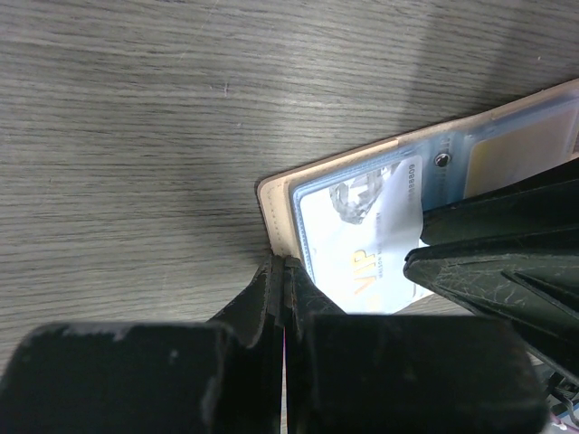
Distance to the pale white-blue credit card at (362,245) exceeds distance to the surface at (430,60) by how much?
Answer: Seen from the camera, the pale white-blue credit card at (362,245) lies further off than the surface at (430,60) by about 2.8 cm.
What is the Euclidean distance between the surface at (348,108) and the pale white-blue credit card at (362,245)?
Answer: The direct distance between the surface at (348,108) and the pale white-blue credit card at (362,245) works out to 5.9 cm.
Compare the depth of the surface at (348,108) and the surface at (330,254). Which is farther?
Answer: Seen from the camera, of the surface at (348,108) and the surface at (330,254) the further one is the surface at (330,254).
